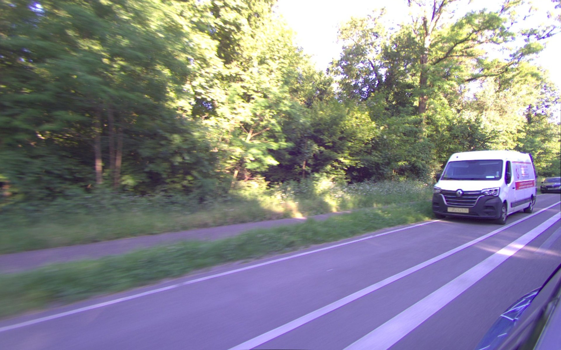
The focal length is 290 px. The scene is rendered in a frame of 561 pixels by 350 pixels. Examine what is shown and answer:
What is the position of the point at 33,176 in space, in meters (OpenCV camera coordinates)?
(-6.62, 0.12, 7.88)

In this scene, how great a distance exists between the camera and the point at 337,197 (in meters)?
13.8

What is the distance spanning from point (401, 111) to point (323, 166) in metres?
12.7

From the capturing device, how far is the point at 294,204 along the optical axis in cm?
1134

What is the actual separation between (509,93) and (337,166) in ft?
119

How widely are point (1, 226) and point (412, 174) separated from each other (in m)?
22.7

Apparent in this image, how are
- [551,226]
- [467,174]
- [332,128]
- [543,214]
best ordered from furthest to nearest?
[332,128]
[543,214]
[467,174]
[551,226]

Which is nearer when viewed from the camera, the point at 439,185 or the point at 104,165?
the point at 439,185

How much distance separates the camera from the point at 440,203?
32.4 feet

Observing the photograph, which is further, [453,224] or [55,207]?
[453,224]

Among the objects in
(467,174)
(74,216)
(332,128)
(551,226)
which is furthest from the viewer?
(332,128)

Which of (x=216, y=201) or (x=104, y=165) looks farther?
(x=104, y=165)

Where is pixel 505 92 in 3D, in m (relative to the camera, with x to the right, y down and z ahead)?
(30.02, -9.95, 37.97)

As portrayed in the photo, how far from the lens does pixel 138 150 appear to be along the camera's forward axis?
29.3 ft

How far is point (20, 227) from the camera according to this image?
6967 millimetres

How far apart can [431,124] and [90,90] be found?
958 inches

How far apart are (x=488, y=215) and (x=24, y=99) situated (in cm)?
1356

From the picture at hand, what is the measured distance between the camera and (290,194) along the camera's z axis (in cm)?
1240

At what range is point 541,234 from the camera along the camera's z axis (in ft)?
23.5

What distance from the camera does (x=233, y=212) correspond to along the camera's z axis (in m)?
9.57

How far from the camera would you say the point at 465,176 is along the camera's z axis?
9808 mm

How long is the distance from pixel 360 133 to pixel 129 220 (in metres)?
11.8

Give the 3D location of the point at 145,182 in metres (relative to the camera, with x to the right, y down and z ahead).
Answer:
(-4.66, 0.38, 10.32)
